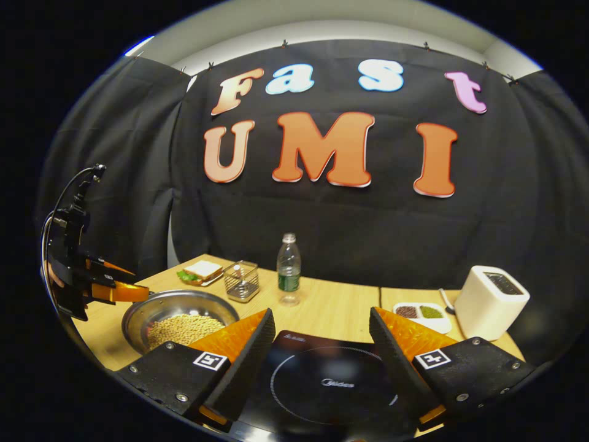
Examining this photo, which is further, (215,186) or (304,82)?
(215,186)

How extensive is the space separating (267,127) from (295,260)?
1.975ft

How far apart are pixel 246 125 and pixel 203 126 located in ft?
1.008

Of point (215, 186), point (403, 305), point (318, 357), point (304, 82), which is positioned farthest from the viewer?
point (215, 186)

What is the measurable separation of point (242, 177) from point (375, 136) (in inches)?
22.00

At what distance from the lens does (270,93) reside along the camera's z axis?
0.683 meters

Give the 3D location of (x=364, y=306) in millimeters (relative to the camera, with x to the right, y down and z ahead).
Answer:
(193, 278, 488)

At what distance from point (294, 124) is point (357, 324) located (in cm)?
78.0

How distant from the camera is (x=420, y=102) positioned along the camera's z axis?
48.6cm

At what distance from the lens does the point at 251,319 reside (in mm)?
126

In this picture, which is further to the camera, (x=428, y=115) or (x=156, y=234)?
(x=156, y=234)

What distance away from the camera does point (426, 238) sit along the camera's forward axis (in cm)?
60.6

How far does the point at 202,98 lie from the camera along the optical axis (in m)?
0.794

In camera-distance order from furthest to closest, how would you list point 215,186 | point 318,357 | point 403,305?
point 215,186, point 403,305, point 318,357

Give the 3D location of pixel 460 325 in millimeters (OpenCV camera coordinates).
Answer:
(414, 308, 295)

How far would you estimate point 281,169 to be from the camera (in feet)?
2.399

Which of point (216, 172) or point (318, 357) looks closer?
point (318, 357)

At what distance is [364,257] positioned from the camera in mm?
704

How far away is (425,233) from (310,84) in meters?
0.814

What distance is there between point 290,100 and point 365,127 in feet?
1.101

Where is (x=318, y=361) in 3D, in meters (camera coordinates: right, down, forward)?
(0.032, 0.285, 0.266)

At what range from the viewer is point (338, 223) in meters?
0.706

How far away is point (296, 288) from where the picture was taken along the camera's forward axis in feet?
1.669
